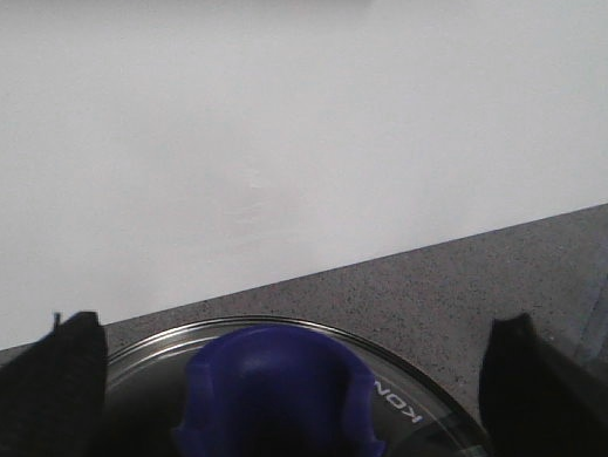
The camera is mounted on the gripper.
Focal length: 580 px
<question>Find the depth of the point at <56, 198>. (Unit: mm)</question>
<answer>371 mm</answer>
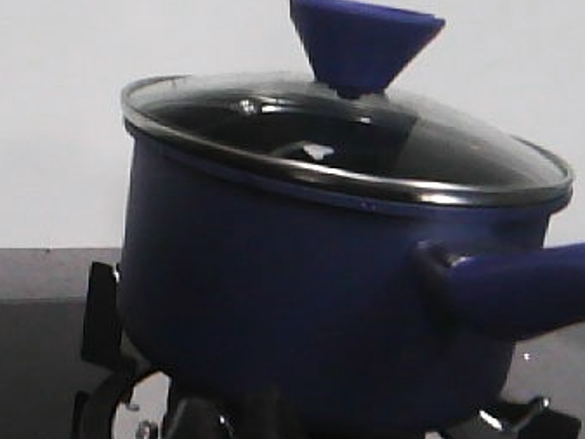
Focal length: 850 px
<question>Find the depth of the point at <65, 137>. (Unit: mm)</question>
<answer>544 mm</answer>
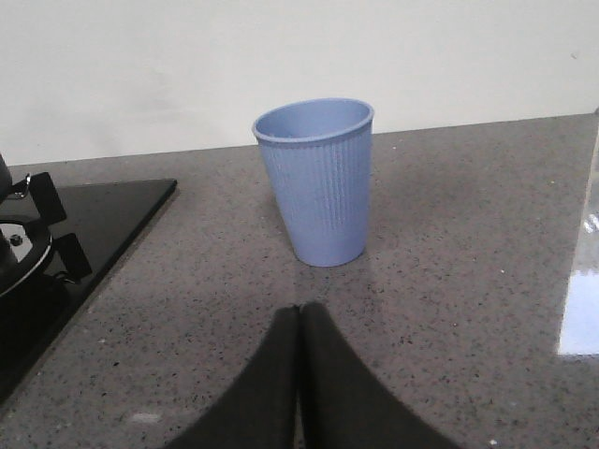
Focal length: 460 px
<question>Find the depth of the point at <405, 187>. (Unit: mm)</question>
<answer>427 mm</answer>
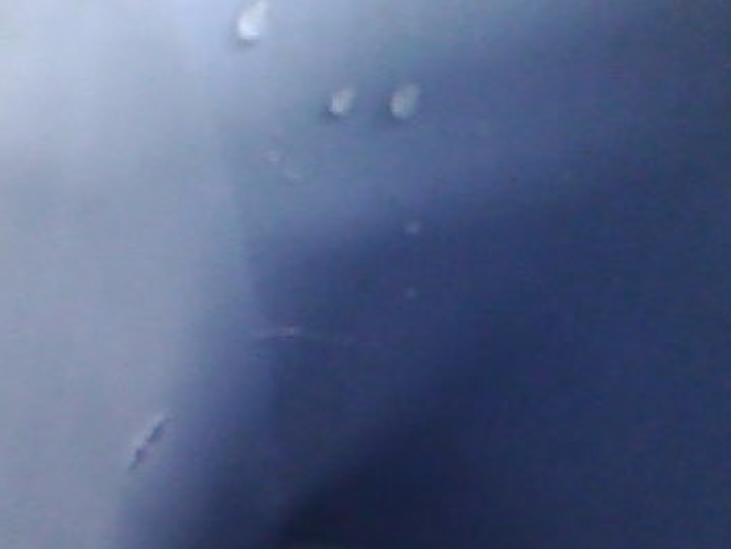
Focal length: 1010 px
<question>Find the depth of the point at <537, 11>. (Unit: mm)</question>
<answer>87 mm</answer>
